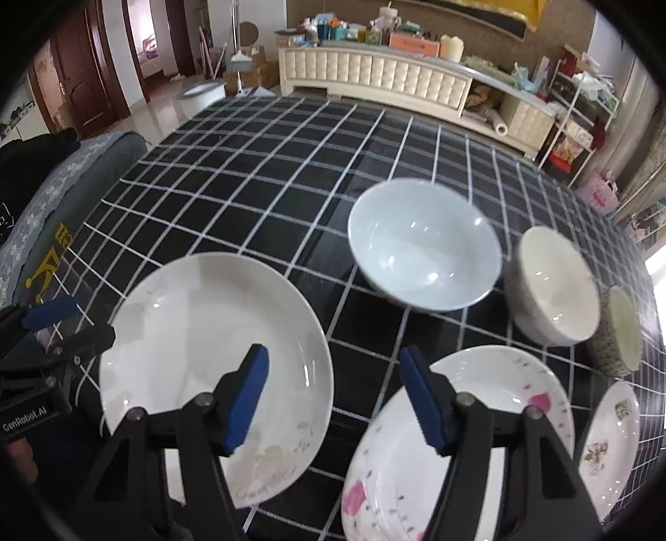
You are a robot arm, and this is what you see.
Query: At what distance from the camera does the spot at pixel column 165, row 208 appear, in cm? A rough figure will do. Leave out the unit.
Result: 25
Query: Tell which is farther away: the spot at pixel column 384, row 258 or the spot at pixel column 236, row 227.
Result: spot at pixel column 236, row 227
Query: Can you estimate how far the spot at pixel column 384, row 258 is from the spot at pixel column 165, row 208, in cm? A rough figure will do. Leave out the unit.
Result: 26
